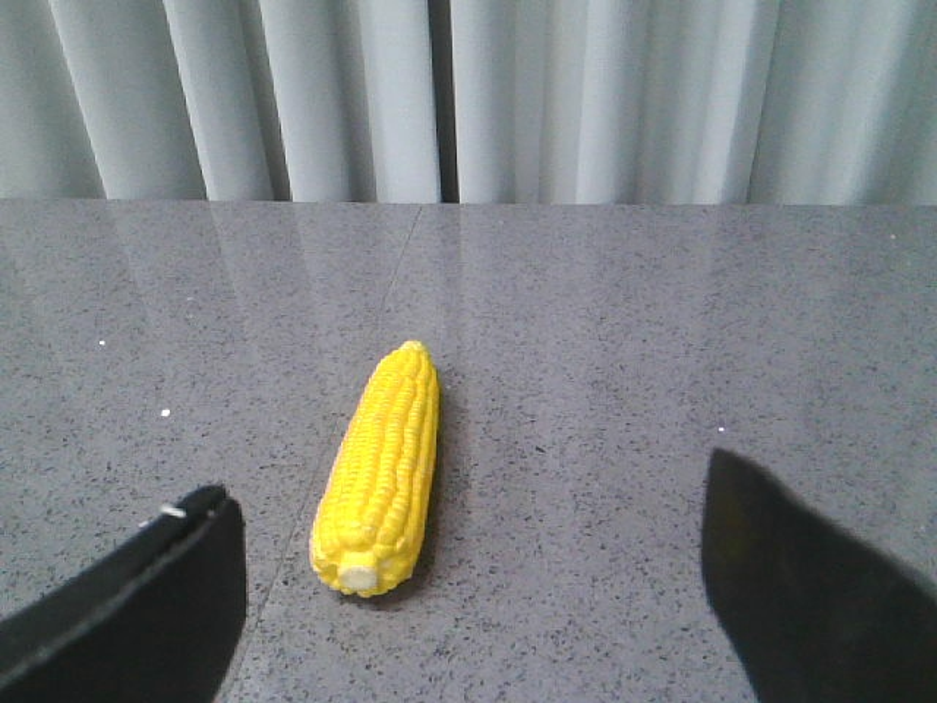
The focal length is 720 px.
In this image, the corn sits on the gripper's left.
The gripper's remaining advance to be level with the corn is 16 centimeters.
